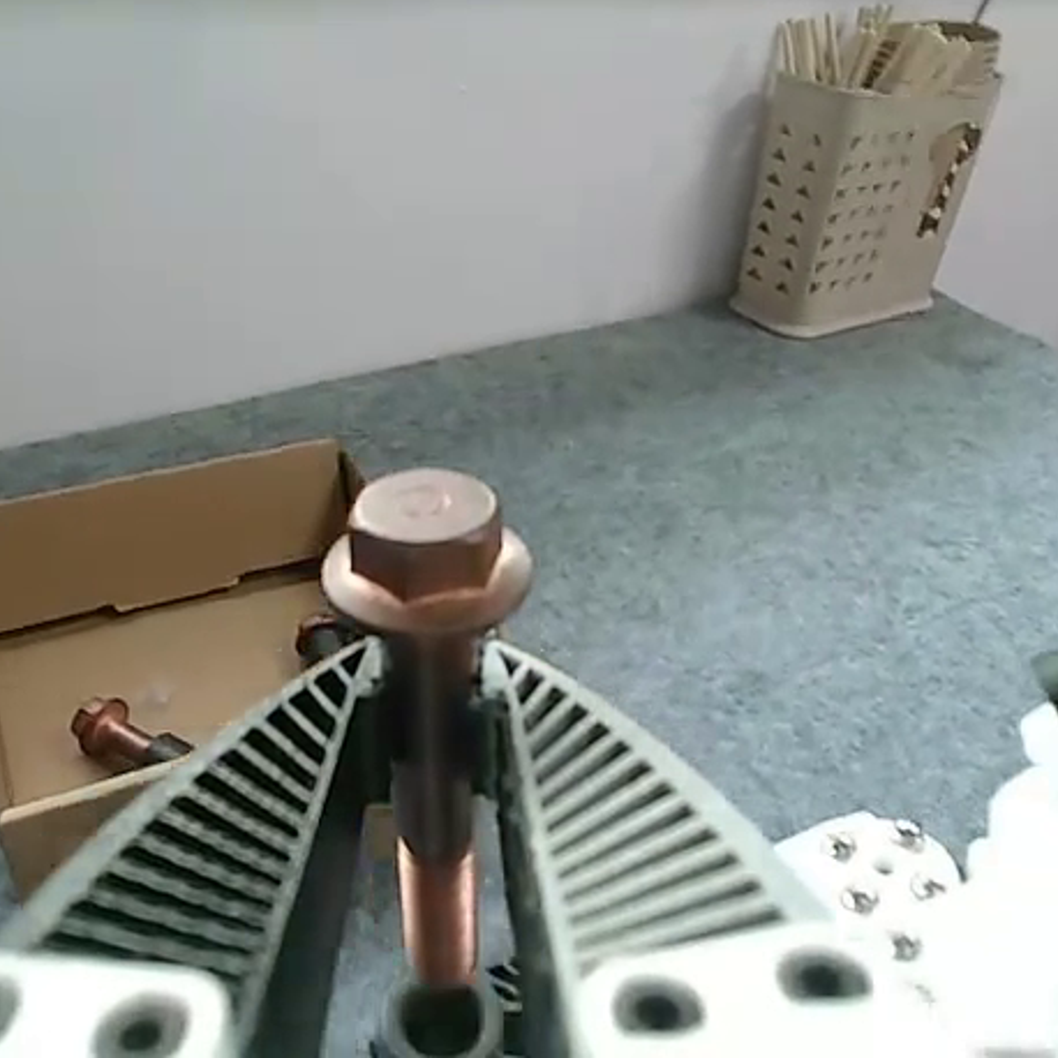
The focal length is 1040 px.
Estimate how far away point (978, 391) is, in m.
0.65
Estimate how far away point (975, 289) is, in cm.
86.3
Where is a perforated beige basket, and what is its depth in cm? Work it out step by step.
Pixel: (865, 169)
Edges: (839, 328), (884, 94)
Size in pixels = sqrt((884 - 839)^2 + (328 - 94)^2) = 238 px
Real size: about 15.4 cm
Distance from the camera = focal length * real size / size in pixels = 1040 * 15.4 / 238 = 67.3 cm
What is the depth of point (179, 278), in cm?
51.9
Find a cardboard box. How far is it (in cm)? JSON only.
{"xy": [155, 590], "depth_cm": 41.6}
